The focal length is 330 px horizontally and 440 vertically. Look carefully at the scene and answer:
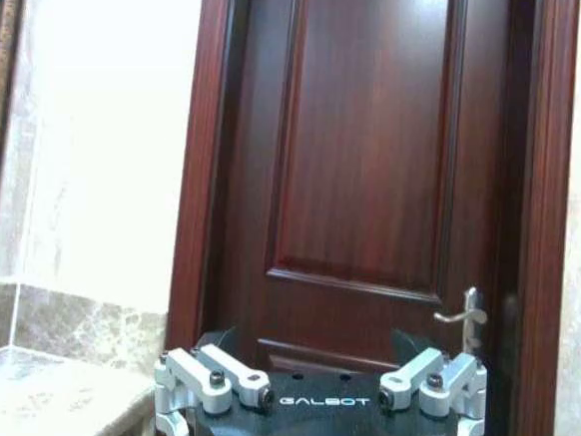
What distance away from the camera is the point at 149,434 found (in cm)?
68.9

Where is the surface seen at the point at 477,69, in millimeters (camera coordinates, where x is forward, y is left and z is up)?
(784, -453, 270)

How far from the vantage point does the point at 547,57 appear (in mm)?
667

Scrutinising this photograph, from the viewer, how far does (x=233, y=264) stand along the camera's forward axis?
2.632 ft

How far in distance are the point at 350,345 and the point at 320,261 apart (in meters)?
0.164

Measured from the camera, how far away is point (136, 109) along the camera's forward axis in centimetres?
77.2

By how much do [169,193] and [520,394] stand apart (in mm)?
796

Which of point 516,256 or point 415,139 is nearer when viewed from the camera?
point 516,256

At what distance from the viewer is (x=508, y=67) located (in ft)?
2.521

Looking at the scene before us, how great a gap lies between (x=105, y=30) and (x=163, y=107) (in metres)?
0.209

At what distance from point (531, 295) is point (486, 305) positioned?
4.49 inches

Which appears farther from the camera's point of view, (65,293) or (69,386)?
(65,293)

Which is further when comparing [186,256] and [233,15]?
[233,15]

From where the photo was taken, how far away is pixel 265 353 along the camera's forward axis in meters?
0.778

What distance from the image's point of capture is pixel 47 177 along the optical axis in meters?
0.777

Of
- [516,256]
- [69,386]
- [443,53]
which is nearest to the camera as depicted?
[69,386]

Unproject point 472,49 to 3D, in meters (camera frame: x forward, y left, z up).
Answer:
(0.789, -0.443, 0.307)

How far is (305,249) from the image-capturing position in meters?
0.791

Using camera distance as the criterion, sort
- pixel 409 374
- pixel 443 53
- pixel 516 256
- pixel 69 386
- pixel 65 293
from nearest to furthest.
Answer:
pixel 409 374 < pixel 69 386 < pixel 516 256 < pixel 65 293 < pixel 443 53

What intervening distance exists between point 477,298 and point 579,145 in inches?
12.21

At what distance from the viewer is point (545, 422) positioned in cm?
59.8

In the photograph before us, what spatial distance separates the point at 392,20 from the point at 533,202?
1.485 feet

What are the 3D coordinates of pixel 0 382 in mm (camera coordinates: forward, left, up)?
(590, 521, -223)
